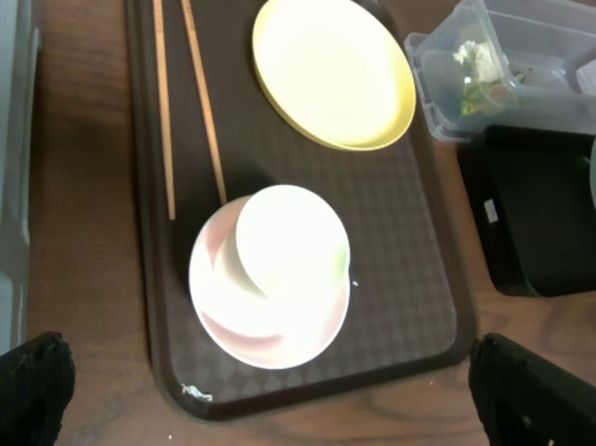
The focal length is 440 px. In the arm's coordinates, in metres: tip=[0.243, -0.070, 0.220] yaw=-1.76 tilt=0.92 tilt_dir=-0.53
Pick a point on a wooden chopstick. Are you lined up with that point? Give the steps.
Wooden chopstick: at (203, 96)
Going straight down, the gripper lands at: (125, 374)
Gap right in the picture ≈ 0.035 m
Gap up in the picture ≈ 0.223 m
Picture right, in the arm's axes = (cos(yaw), sin(yaw)) = (cos(-1.76), sin(-1.76)) = (-0.188, -0.982)
Picture up, in the arm's axes = (-sin(yaw), cos(yaw)) = (0.982, -0.188)
Move = gap right * picture right + gap up * picture up = 0.035 * (-0.188, -0.982) + 0.223 * (0.982, -0.188) = (0.212, -0.076) m
Target = tip + move = (0.243, -0.070) + (0.212, -0.076) = (0.455, -0.146) m
Distance to move = sqrt(0.212^2 + (-0.076)^2) = 0.225 m
Lined up (within 0.02 m)? 0.225 >= 0.02, so no
